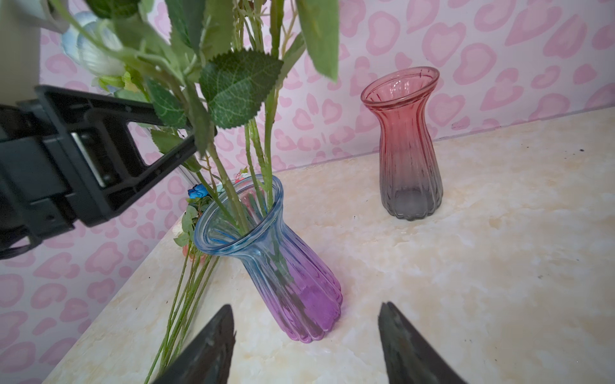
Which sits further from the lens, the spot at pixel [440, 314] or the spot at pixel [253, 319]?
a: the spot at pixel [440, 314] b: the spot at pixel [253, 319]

b

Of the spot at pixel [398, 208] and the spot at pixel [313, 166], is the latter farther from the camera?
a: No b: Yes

b

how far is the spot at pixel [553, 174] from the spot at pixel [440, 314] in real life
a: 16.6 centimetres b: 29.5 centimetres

b

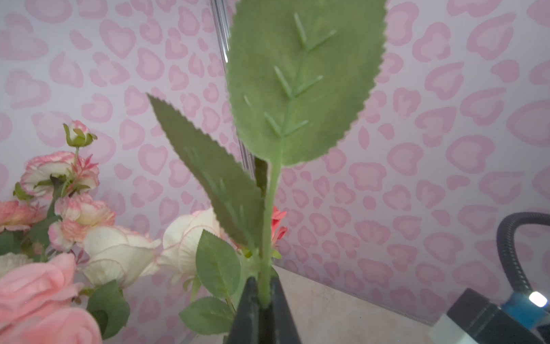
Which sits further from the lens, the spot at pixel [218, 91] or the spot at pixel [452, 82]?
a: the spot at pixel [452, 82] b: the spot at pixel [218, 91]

b

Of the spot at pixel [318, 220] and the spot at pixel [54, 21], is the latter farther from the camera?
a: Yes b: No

b

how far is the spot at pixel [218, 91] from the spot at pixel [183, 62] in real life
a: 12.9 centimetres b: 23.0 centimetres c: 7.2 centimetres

a

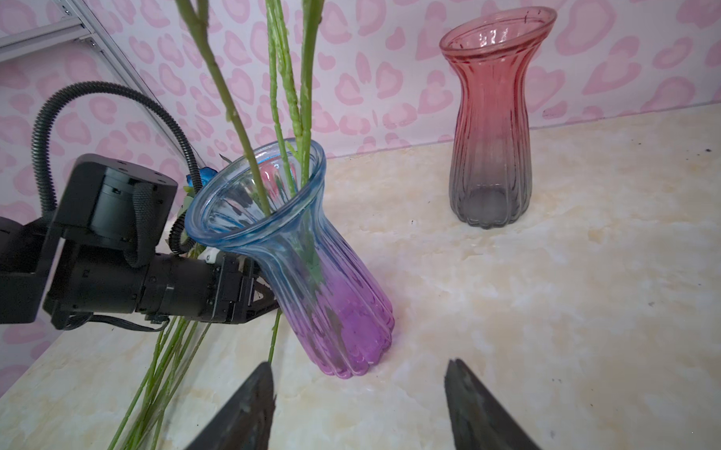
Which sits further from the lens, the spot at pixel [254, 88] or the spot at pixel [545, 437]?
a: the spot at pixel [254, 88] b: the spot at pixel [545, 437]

a

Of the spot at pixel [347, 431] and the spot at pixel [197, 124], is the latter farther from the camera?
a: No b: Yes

b

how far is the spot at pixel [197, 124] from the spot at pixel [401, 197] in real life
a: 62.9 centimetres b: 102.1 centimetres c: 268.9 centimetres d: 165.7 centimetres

a

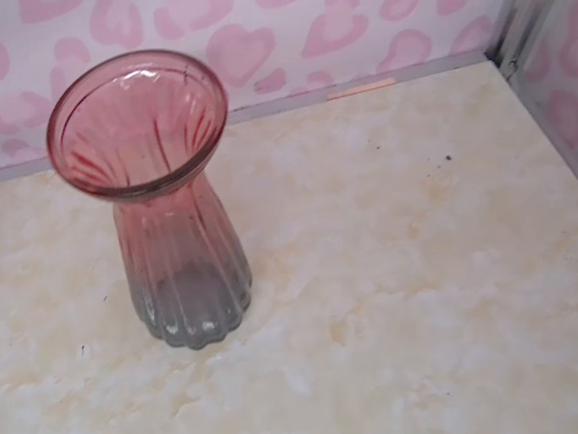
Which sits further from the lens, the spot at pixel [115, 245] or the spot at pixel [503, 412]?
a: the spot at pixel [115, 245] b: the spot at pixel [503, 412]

a

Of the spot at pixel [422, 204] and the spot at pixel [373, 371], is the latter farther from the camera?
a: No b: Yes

a

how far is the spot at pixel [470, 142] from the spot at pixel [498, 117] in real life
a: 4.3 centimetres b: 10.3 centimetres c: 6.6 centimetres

a

